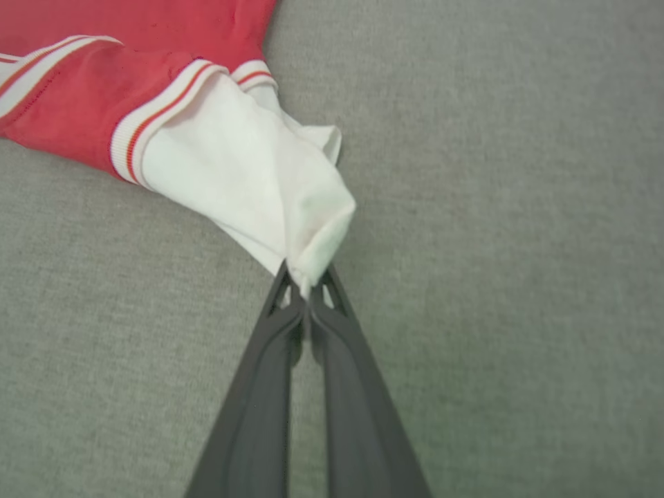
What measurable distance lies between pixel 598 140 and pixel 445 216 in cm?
8.2

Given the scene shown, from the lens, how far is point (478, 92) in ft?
0.553

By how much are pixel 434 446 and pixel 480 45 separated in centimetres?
19.3

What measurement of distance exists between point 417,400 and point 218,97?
143 mm

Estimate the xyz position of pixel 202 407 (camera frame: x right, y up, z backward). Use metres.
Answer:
(-0.048, -0.058, -0.120)

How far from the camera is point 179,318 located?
0.130 m

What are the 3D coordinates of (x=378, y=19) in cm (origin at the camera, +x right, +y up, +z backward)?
(2.7, 13.5, -19.6)

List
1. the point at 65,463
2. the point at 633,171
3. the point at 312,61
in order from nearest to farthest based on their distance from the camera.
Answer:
the point at 65,463 → the point at 633,171 → the point at 312,61

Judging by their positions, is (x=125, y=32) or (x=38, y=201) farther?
(x=125, y=32)

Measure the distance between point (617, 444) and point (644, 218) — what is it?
87mm

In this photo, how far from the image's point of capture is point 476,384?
0.120 meters

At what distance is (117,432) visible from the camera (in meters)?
0.118

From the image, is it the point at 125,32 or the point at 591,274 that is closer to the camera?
the point at 591,274

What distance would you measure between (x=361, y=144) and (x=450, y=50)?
0.079 meters

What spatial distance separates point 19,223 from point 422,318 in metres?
0.194

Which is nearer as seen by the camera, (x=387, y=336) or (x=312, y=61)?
(x=387, y=336)

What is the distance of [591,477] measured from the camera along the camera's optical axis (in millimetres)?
110

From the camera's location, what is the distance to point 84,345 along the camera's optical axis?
12.9 centimetres

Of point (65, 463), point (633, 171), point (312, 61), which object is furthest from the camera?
point (312, 61)

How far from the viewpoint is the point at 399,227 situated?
0.464 ft

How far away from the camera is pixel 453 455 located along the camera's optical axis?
0.372ft

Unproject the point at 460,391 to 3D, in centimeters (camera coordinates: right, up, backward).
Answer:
(4.4, -4.9, -12.0)

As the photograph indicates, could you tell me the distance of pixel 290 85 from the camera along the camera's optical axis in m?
0.175
